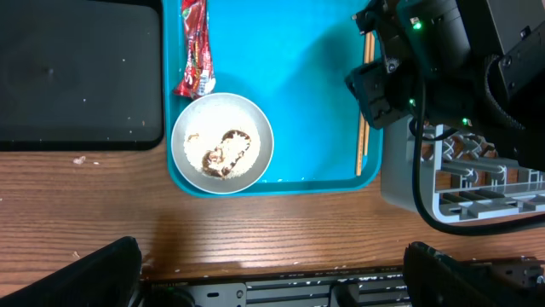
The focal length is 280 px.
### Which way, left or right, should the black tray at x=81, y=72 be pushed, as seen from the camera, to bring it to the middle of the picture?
right

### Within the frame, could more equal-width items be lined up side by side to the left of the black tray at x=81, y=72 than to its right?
no

